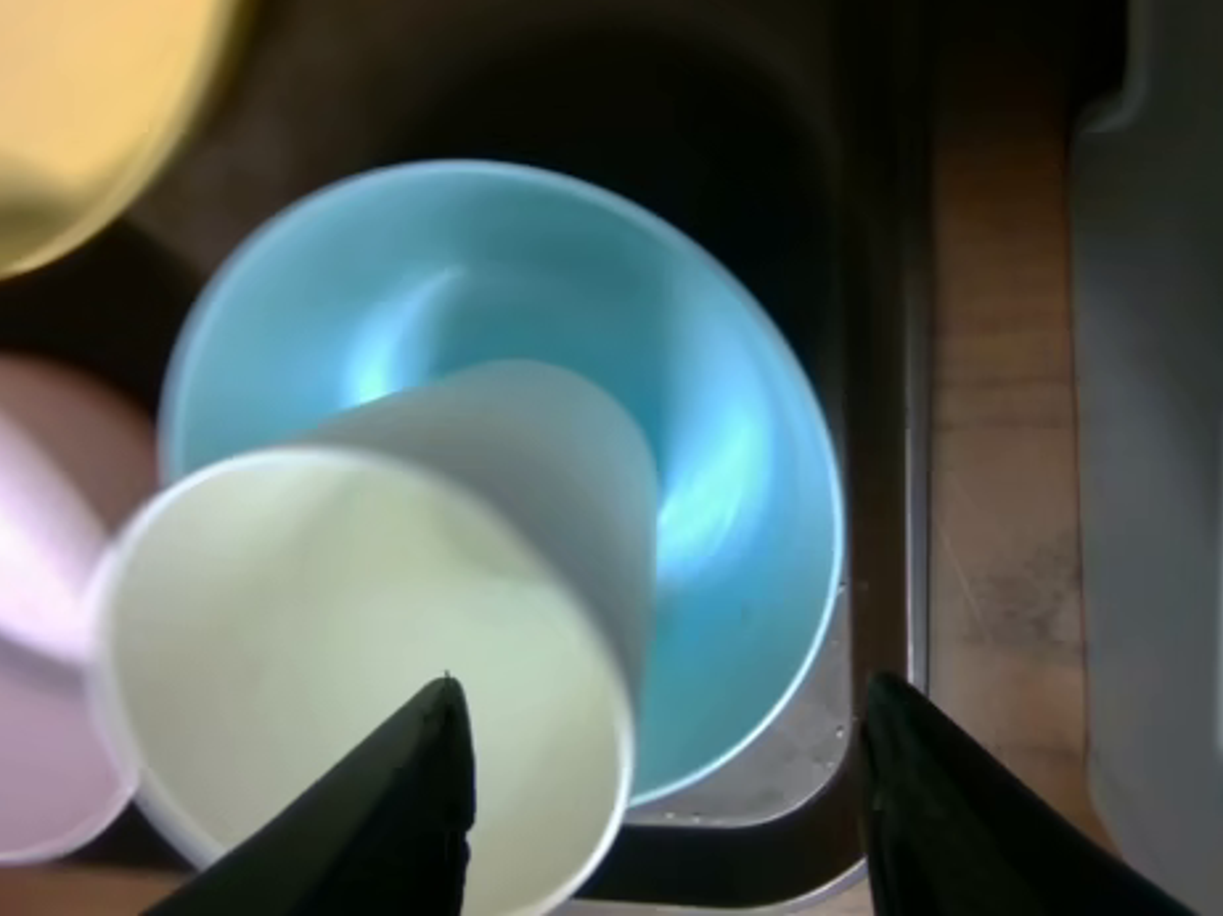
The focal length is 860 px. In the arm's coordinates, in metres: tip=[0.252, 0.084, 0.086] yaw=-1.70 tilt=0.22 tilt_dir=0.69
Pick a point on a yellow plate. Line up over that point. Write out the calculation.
Yellow plate: at (11, 78)
Going straight down, the gripper lands at: (662, 691)
Gap right in the picture ≈ -0.155 m
Gap up in the picture ≈ 0.083 m
Picture right, in the arm's axes = (cos(yaw), sin(yaw)) = (cos(-1.70), sin(-1.70)) = (-0.129, -0.992)
Picture up, in the arm's axes = (-sin(yaw), cos(yaw)) = (0.992, -0.129)
Move = gap right * picture right + gap up * picture up = -0.155 * (-0.129, -0.992) + 0.083 * (0.992, -0.129) = (0.102, 0.143) m
New position = tip + move = (0.252, 0.084) + (0.102, 0.143) = (0.354, 0.227) m
Distance to move = sqrt(0.102^2 + 0.143^2) = 0.176 m
Lined up to begin with (within 0.02 m)? 0.176 >= 0.02, so no
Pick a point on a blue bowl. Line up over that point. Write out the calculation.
Blue bowl: at (448, 266)
Going straight down, the gripper lands at: (662, 691)
Gap right in the picture ≈ -0.054 m
Gap up in the picture ≈ 0.044 m
Picture right, in the arm's axes = (cos(yaw), sin(yaw)) = (cos(-1.70), sin(-1.70)) = (-0.129, -0.992)
Picture up, in the arm's axes = (-sin(yaw), cos(yaw)) = (0.992, -0.129)
Move = gap right * picture right + gap up * picture up = -0.054 * (-0.129, -0.992) + 0.044 * (0.992, -0.129) = (0.051, 0.048) m
New position = tip + move = (0.252, 0.084) + (0.051, 0.048) = (0.303, 0.132) m
Distance to move = sqrt(0.051^2 + 0.048^2) = 0.070 m
Lined up to begin with (within 0.02 m)? 0.070 >= 0.02, so no
